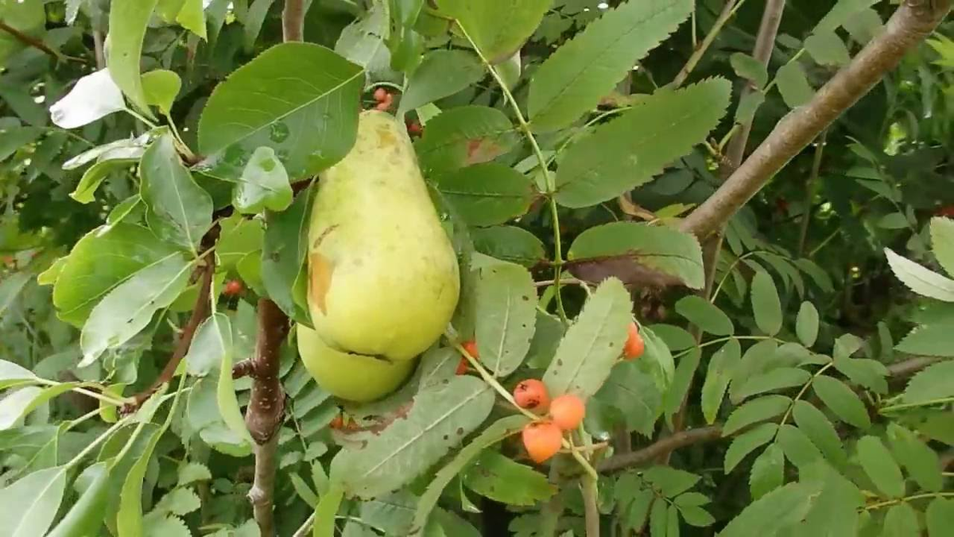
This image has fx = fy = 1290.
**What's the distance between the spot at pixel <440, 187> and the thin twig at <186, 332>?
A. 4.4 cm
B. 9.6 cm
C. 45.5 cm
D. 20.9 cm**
B

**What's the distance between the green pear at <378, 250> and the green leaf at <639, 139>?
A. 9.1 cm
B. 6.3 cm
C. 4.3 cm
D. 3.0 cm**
A

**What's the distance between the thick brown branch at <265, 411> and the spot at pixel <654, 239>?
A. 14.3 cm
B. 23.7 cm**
A

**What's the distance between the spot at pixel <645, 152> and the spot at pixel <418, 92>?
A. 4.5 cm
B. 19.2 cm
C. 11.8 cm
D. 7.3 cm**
D

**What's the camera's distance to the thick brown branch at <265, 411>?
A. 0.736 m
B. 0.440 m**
B

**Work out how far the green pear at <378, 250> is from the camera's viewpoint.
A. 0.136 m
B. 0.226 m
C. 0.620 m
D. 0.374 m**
D

